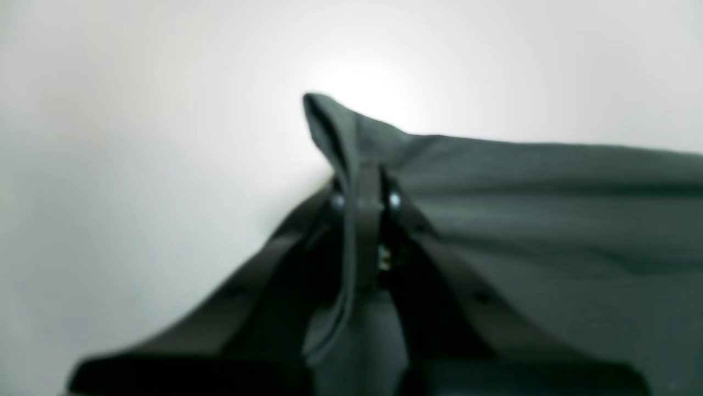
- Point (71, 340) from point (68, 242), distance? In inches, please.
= 1.7
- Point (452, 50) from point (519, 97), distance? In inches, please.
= 1.7
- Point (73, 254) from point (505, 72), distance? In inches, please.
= 9.0
